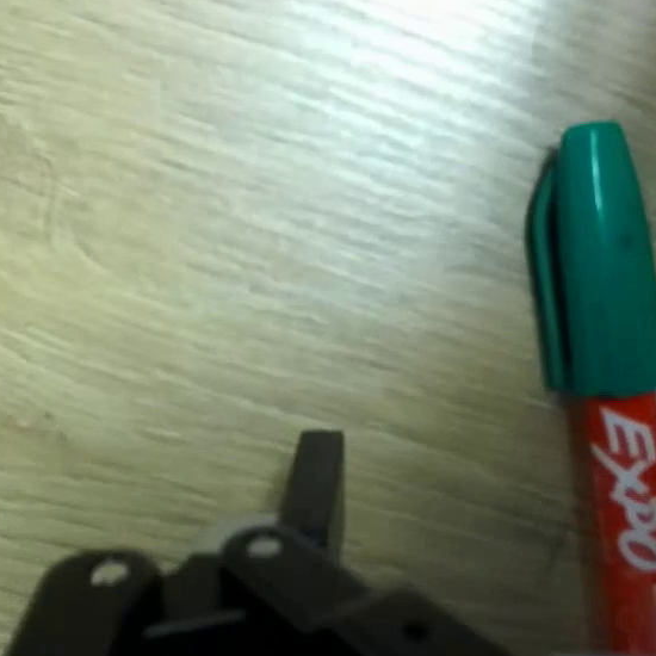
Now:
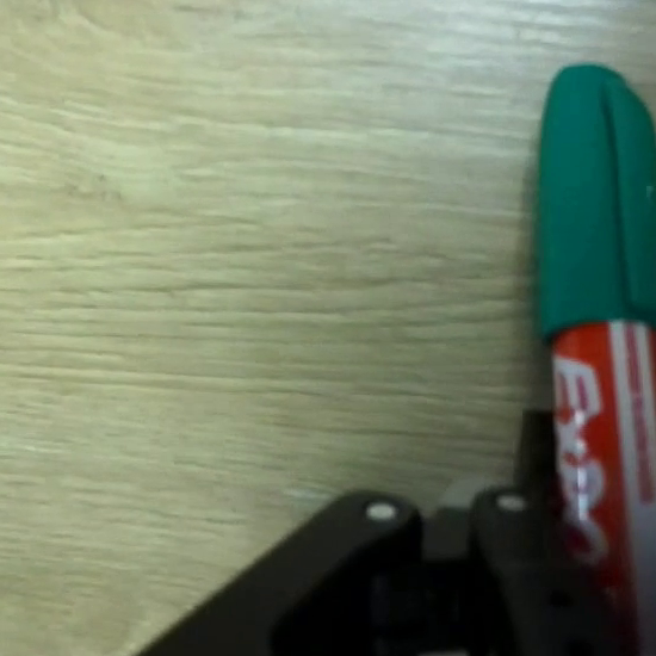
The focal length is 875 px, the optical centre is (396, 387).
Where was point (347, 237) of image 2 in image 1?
hidden
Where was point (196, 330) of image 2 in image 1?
hidden
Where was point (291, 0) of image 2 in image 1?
[312, 289]
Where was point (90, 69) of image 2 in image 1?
[69, 302]
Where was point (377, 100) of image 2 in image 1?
[377, 403]
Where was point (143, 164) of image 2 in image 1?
[102, 411]
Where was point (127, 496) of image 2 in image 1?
out of view
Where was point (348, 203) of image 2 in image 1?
hidden
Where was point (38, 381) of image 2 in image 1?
out of view
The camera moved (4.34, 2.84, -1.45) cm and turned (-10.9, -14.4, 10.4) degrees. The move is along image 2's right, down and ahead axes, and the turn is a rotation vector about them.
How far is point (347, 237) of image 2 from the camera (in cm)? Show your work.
Match in image 1: hidden, so can't triangulate
Depth by eye ≈ 20.3 cm
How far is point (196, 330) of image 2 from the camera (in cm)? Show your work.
Match in image 1: hidden, so can't triangulate
Depth by eye ≈ 21.5 cm
